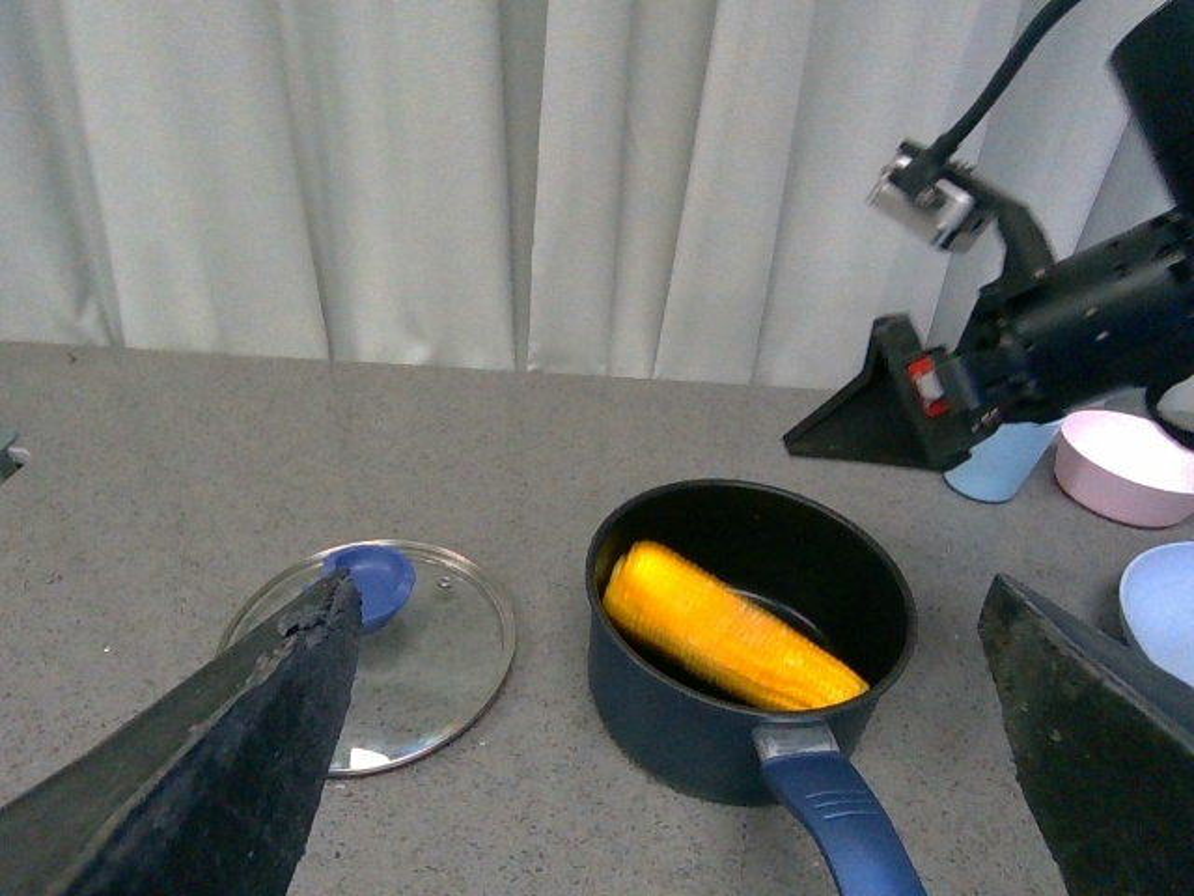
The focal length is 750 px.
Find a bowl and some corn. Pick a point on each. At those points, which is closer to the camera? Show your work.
Bowl: pixel (1129, 447), depth ≈ 63.8 cm
Corn: pixel (661, 602), depth ≈ 38.6 cm
Depths: 38.6 < 63.8
Closer to the camera: corn
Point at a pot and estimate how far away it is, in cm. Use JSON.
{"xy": [780, 549], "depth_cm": 45.5}
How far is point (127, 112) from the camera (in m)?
0.61
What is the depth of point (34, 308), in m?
0.71
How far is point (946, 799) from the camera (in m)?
0.38
